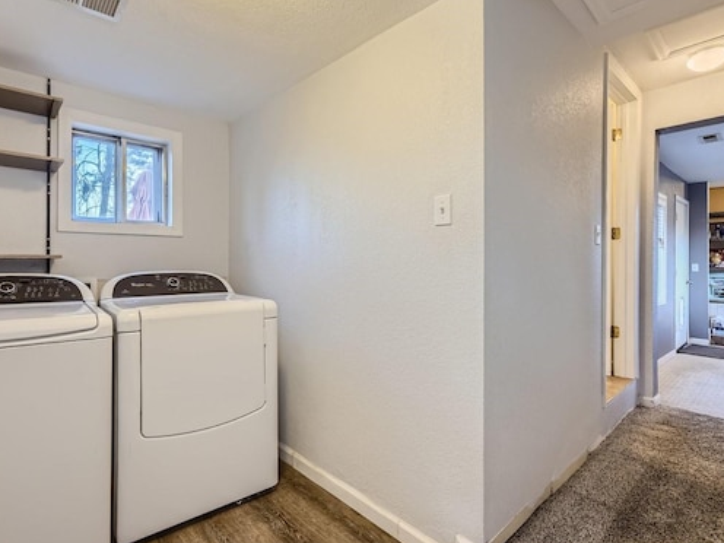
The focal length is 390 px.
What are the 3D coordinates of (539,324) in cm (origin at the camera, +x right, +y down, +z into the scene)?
(77, 23, 183)

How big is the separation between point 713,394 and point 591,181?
2477 millimetres

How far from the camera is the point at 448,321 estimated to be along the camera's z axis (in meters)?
1.54

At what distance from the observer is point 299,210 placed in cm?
219

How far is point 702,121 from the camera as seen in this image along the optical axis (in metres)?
2.91

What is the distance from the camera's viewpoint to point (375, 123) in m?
1.77

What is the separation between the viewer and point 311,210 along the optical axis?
212 centimetres

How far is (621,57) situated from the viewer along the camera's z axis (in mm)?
2586

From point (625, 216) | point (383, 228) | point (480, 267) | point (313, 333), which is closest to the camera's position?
point (480, 267)

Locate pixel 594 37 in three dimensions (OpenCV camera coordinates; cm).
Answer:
(122, -125, 220)

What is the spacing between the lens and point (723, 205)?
6522mm

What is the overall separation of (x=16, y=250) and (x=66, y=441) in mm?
1237

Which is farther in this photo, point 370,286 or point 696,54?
point 696,54

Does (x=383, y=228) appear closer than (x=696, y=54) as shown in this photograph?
Yes

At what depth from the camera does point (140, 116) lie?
236 cm

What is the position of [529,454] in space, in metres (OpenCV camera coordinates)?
(0.69, 0.77, 1.76)

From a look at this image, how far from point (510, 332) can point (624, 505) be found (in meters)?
1.05

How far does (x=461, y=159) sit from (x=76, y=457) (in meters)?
1.79

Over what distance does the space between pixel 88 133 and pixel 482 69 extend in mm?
2279

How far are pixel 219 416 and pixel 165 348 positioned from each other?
0.42m

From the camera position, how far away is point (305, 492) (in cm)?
200

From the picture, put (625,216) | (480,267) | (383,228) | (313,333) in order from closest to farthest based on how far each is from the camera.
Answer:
(480,267) < (383,228) < (313,333) < (625,216)

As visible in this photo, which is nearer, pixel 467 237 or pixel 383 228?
pixel 467 237
